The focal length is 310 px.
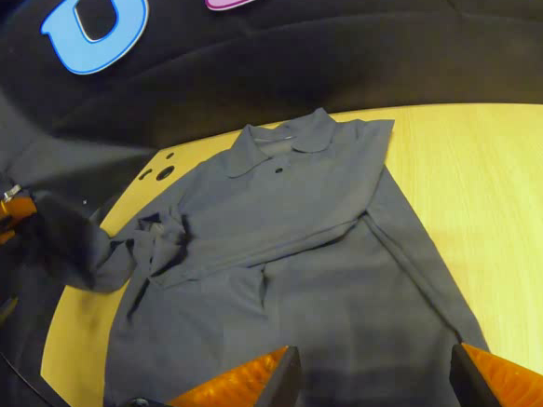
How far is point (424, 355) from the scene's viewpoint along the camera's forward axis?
0.674ft

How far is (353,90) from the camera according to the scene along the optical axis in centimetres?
52.3

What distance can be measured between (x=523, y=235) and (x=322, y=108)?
46.7cm

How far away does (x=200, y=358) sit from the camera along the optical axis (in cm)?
29.4

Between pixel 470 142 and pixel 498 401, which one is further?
pixel 470 142

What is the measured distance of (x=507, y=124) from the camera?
0.39 meters

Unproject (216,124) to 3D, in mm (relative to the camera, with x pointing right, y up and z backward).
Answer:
(-142, 213, -697)

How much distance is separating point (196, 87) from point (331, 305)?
54.2 centimetres

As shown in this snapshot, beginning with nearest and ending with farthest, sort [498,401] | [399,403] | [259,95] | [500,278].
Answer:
[498,401]
[399,403]
[500,278]
[259,95]

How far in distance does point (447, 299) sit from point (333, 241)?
0.514 ft

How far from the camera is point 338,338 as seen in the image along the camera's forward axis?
0.25 metres

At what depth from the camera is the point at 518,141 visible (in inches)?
13.81

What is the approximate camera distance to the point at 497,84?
39.6cm

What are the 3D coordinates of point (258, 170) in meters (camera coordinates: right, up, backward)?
(-0.025, 0.066, -0.538)

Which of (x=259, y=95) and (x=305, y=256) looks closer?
(x=305, y=256)

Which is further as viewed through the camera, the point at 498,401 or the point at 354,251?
the point at 354,251

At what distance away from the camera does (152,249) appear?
1.380 ft

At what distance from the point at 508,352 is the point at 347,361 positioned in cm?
15.1

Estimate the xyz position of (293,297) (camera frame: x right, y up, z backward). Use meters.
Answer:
(0.020, -0.112, -0.301)

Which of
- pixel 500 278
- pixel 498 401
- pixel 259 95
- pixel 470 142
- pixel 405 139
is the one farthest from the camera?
pixel 259 95

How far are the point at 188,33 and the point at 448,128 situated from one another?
0.51m

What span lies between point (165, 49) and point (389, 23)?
0.40 meters

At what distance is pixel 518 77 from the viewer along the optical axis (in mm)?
361
